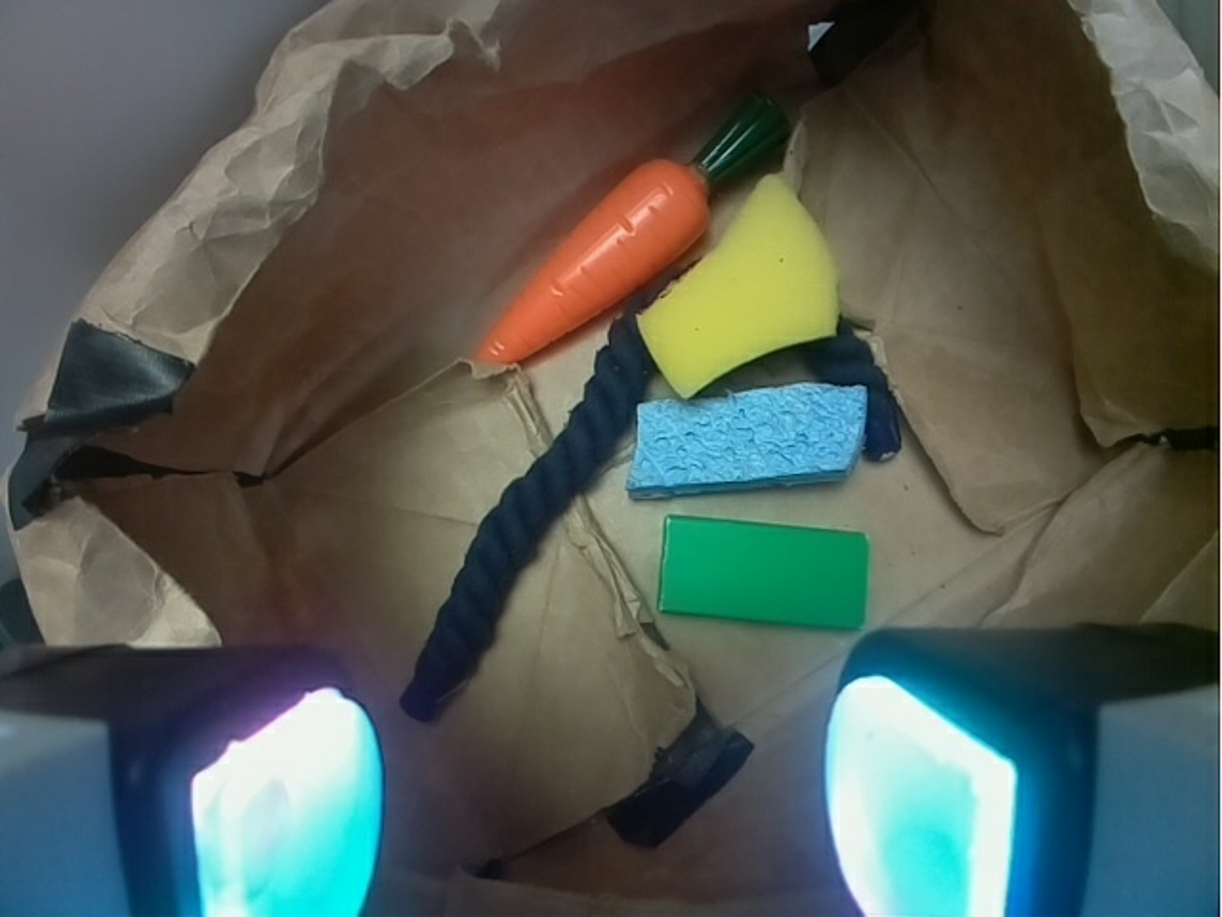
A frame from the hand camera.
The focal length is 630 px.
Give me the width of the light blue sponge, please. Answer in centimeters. 2.8
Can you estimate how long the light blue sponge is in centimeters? 6.4
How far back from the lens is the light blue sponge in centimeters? 17.6
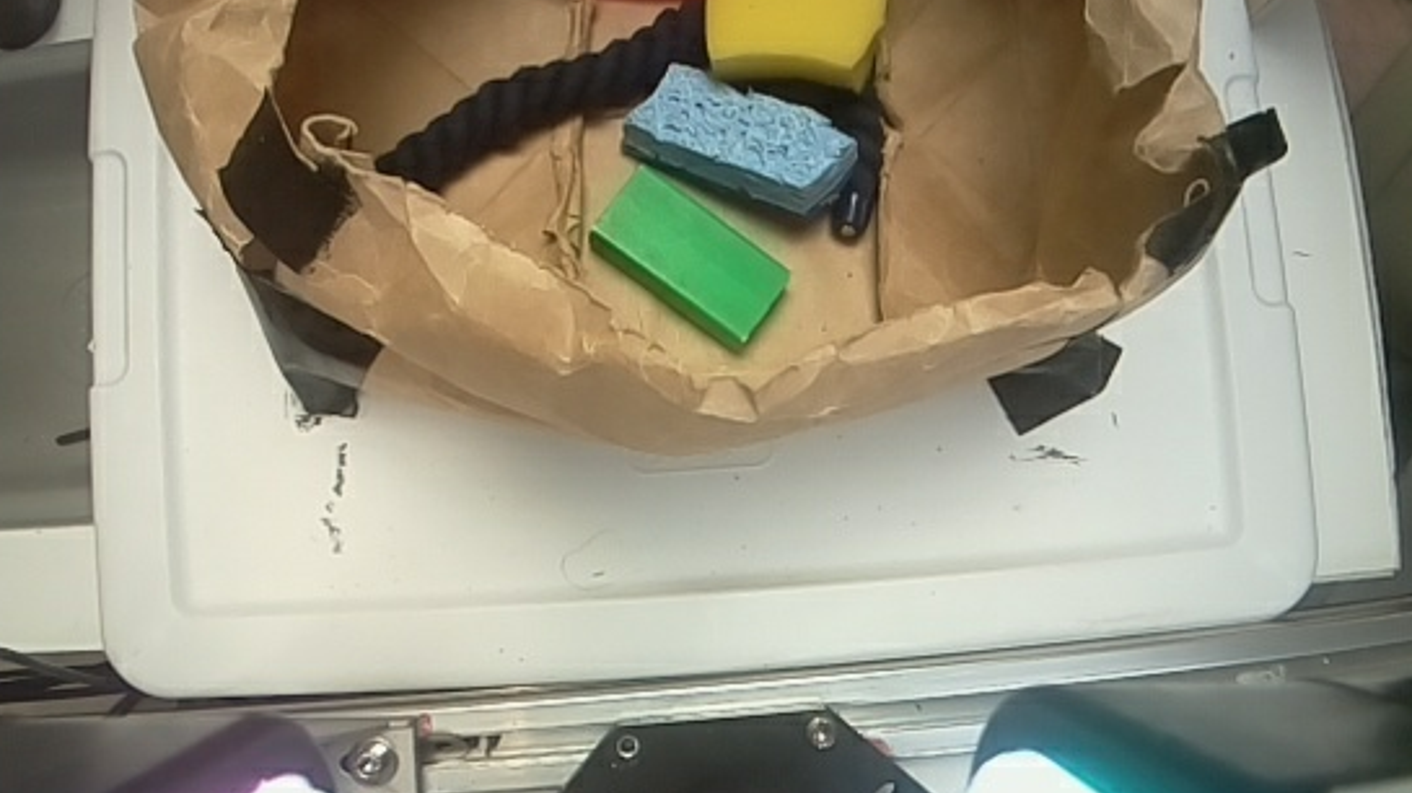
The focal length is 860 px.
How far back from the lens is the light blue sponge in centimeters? 26.2
